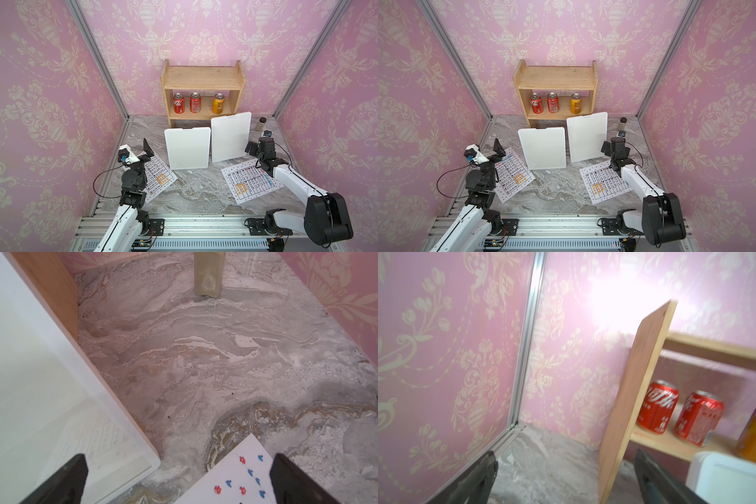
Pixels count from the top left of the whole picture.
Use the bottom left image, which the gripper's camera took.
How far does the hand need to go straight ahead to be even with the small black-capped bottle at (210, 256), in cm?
23.3 cm.
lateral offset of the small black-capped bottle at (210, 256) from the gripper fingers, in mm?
Right: 45 mm.
